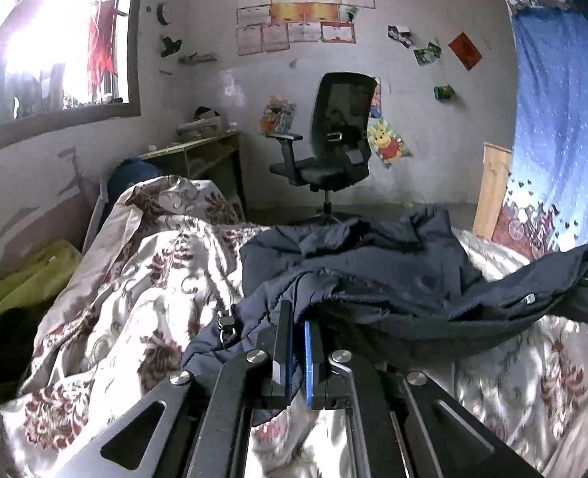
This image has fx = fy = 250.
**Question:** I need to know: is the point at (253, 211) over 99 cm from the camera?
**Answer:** Yes

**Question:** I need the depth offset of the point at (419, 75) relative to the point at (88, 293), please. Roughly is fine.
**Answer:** 111 cm

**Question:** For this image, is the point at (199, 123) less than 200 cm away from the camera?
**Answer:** Yes

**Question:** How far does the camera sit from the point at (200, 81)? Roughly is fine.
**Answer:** 158 cm

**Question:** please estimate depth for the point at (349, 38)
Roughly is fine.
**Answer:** 142 cm

